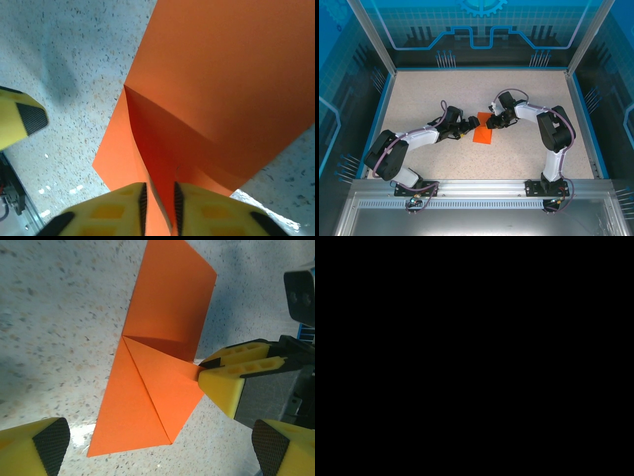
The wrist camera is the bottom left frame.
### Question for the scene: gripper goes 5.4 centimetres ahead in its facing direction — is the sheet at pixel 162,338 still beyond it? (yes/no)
Yes.

